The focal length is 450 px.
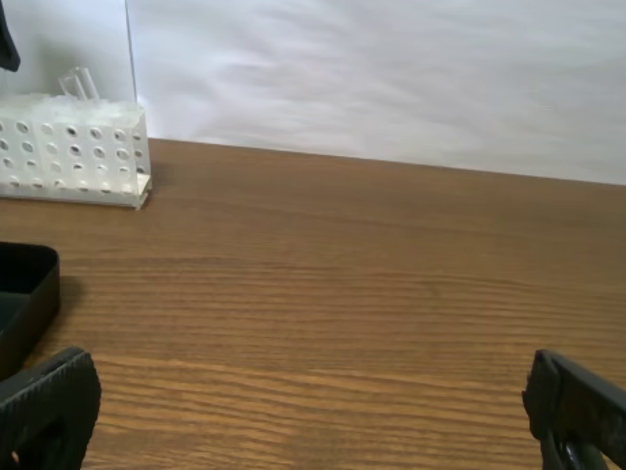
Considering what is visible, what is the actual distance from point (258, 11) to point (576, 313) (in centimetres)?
47.2

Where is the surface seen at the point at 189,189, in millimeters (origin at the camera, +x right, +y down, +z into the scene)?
(-141, -52, 505)

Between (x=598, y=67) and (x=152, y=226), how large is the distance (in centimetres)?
56.2

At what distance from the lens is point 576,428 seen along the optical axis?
8.0cm

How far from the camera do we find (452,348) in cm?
34.3

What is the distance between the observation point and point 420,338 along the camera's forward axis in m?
0.347

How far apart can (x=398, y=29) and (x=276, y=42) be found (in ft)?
0.490

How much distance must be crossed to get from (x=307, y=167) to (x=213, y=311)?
11.46 inches

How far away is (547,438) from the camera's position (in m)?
0.090

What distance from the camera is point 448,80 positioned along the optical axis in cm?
56.8

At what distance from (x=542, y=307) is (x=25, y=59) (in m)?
0.659

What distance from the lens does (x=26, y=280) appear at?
32.8cm

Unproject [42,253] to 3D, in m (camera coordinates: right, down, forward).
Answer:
(-0.195, 0.013, 0.318)

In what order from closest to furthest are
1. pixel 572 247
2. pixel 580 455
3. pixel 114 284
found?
pixel 580 455 → pixel 114 284 → pixel 572 247

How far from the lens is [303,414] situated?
0.916ft

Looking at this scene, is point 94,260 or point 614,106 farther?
point 614,106

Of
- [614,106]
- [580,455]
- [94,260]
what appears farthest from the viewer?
[614,106]

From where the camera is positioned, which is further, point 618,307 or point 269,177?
point 269,177

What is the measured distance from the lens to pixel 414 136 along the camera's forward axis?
0.613 m

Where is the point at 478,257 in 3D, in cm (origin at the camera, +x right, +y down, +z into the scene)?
(16.8, 2.3, 45.3)

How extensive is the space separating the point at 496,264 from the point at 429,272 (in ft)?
0.251

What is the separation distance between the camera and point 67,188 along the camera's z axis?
0.446 m

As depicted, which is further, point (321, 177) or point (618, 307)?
point (321, 177)
